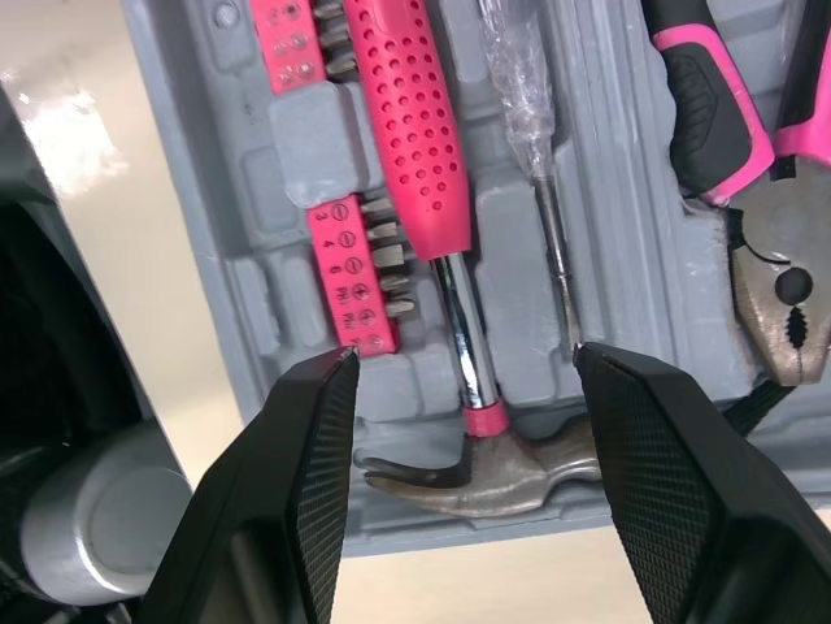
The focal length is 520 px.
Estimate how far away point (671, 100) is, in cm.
13.1
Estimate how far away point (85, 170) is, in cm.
16.9
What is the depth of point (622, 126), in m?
0.133
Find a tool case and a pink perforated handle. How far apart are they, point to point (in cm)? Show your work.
Tool case: pixel (257, 156), depth ≈ 15.6 cm
Pink perforated handle: pixel (396, 55), depth ≈ 13.3 cm
Offset across the image ≈ 4.7 cm
Depth offset = 15.6 − 13.3 = 2.3 cm
Straight-line distance = √(offset across the image² + depth offset²) = √(4.7² + 2.3²) = 5.2 cm
